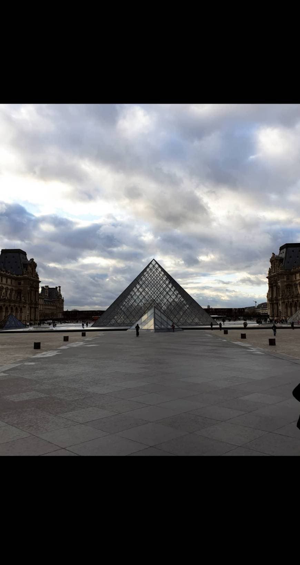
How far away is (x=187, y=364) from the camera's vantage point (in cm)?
1075

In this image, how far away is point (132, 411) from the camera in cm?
552

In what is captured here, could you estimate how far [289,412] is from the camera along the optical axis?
536cm

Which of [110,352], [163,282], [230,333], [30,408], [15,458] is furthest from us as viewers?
[163,282]

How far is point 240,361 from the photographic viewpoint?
11.2 metres

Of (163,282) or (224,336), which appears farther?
(163,282)

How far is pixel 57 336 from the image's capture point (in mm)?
29891

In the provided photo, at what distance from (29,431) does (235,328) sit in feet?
118

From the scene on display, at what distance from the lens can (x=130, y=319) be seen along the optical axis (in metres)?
42.7

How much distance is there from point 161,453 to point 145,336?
71.6ft

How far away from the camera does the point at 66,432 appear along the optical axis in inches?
180

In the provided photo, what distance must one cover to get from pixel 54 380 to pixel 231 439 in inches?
208

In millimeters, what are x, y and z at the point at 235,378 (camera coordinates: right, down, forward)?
(1997, 2261, 8148)

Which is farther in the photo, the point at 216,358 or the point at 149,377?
the point at 216,358

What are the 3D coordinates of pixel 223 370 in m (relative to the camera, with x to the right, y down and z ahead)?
(2.00, 2.38, 9.39)

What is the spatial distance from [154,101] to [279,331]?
1325 inches

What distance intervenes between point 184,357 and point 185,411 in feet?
23.1

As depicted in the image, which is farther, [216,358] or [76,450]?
[216,358]

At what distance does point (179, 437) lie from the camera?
4.27 m

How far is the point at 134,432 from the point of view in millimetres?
4484

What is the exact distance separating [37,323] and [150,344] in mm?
66924

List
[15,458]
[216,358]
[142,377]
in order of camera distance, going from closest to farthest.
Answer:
[15,458] < [142,377] < [216,358]

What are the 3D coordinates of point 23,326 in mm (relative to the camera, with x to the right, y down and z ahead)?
(-21345, 7376, 58406)
